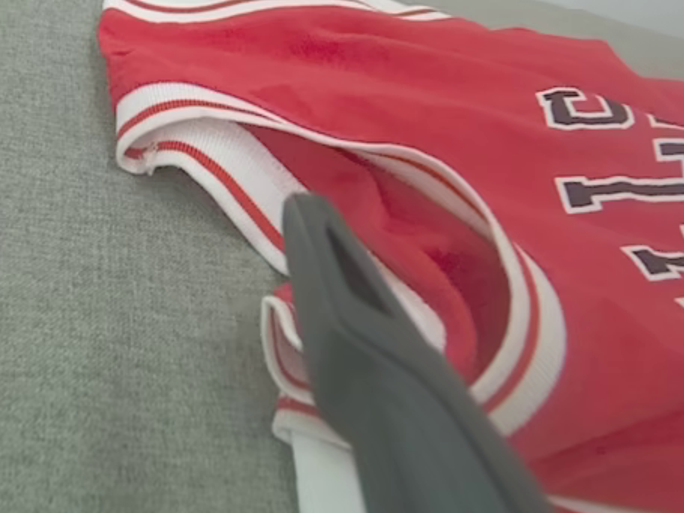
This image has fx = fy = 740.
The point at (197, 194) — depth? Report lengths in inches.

Around 8 inches.

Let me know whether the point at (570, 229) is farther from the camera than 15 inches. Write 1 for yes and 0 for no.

0

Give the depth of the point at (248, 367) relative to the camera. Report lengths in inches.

Around 7 inches.

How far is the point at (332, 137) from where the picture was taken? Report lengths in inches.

Around 8 inches.

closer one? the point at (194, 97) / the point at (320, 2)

The point at (194, 97).

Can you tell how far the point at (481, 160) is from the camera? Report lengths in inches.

Around 10 inches.

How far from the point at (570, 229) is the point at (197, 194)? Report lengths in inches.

Around 4 inches.

